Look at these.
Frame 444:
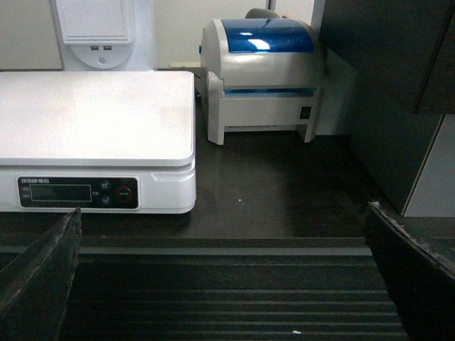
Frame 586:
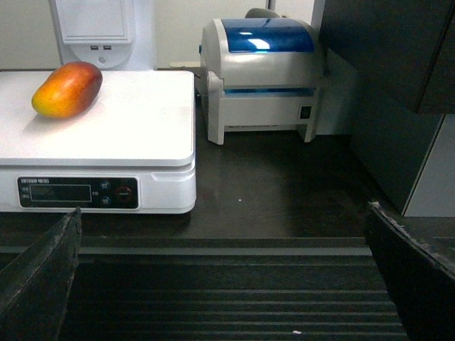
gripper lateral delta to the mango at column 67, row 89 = Left 16.1 centimeters.
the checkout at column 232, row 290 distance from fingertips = 35.8 centimeters.
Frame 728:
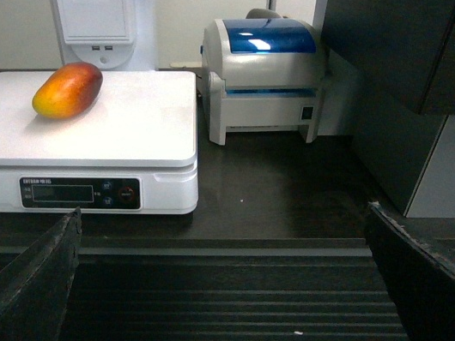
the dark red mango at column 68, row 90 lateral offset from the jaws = Left 16.0 centimeters.
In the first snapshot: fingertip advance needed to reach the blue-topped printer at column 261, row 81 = 40.1 centimeters.
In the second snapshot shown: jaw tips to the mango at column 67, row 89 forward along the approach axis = 31.7 centimeters.
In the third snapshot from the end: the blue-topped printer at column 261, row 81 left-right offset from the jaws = Right 8.8 centimeters.
